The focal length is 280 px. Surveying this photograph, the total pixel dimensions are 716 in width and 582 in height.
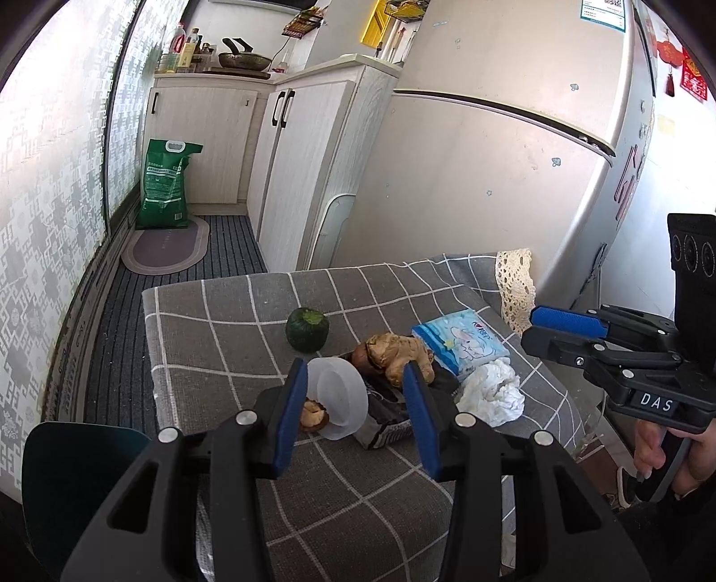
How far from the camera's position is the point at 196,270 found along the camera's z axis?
0.871 metres

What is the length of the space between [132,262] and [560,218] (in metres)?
1.178

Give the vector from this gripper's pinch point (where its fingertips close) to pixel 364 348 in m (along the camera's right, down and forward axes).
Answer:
(0.005, -0.007, 0.018)

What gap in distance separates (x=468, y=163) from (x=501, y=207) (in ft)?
0.251

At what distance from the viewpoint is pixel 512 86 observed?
21.8 centimetres

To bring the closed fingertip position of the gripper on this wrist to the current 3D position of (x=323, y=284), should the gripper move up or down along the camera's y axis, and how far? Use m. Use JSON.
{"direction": "up", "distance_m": 0.044}

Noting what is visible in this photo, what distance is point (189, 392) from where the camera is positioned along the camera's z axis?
9.3 centimetres

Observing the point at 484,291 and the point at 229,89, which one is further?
the point at 229,89

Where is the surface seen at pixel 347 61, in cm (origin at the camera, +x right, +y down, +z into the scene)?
(-1.5, -46.7, 39.6)

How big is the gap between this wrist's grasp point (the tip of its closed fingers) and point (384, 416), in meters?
0.027

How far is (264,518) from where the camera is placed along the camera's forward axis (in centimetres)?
7.1

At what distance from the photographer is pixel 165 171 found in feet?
2.983

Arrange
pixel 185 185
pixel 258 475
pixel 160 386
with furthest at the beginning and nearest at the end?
pixel 185 185 → pixel 160 386 → pixel 258 475

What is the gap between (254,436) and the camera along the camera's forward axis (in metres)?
0.070

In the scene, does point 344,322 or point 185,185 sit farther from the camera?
point 185,185

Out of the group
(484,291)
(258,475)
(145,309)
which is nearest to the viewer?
(258,475)

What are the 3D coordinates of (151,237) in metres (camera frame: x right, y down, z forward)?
(-0.885, -0.258, 0.927)

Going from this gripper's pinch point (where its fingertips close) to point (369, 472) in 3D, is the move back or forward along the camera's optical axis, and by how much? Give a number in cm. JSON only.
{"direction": "back", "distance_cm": 2.4}

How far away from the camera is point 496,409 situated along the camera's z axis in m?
0.142

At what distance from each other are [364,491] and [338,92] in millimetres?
602

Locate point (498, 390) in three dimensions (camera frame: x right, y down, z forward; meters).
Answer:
(0.096, 0.063, 0.160)

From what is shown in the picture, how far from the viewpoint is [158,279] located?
0.766 metres

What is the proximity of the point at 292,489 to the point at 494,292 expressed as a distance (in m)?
0.260

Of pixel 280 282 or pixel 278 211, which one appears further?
pixel 278 211

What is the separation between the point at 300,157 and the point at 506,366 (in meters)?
0.641

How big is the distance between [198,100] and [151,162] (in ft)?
1.142

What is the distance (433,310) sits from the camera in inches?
9.63
